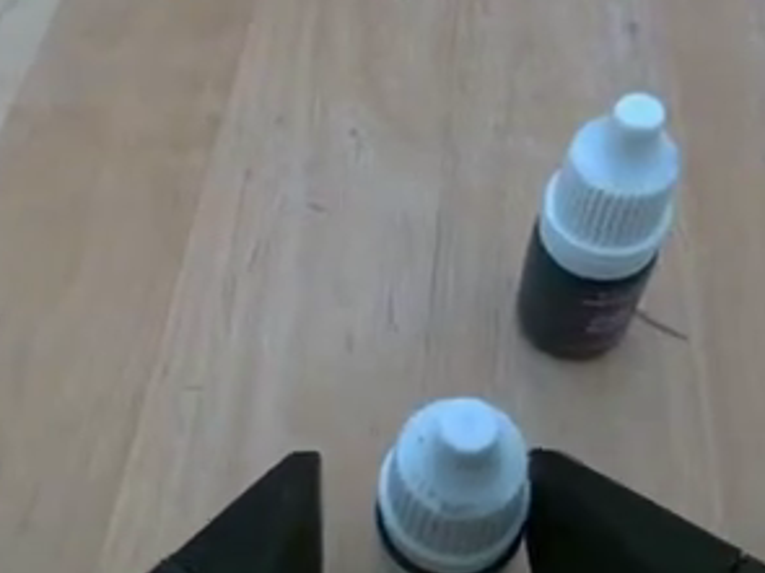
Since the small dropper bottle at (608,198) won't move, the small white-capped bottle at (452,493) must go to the right in the image to meet it.
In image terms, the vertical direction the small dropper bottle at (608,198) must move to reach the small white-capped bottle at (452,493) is down.
